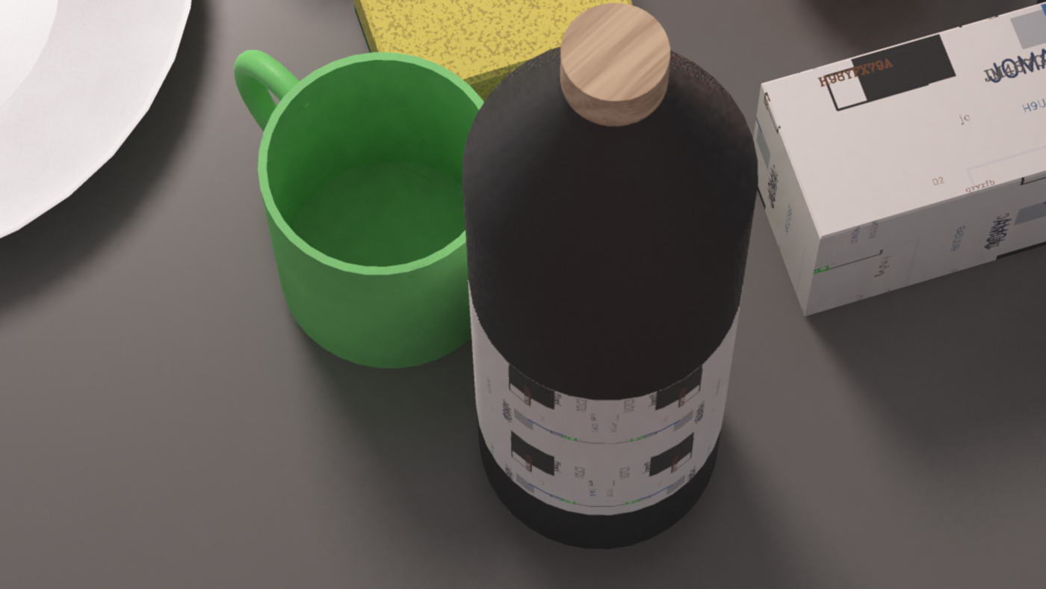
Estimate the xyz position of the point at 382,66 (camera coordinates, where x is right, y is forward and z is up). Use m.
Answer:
(-0.050, 1.099, 0.081)

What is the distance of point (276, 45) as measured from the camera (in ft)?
3.925

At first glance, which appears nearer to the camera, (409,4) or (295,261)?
(295,261)

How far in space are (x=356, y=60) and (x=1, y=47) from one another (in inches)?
6.83

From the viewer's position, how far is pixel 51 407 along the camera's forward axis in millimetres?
1141

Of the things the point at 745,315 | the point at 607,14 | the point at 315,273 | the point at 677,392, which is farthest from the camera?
the point at 745,315

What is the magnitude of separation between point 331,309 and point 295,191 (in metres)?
0.063

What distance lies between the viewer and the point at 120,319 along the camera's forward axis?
115.4 centimetres

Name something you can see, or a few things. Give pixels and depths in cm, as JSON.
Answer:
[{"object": "bottle", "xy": [605, 279], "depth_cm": 89.6}]

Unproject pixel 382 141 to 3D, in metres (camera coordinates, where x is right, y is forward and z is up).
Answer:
(-0.052, 1.156, 0.057)

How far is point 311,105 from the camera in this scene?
1106 mm

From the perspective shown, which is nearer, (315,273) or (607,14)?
(607,14)

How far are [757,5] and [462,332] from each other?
0.591 feet

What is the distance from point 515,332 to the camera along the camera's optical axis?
3.116 ft

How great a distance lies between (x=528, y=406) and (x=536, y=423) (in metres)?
0.012

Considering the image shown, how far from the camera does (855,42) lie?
1195 millimetres

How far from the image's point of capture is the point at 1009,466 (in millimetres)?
1129

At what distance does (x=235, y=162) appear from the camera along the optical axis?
1178mm
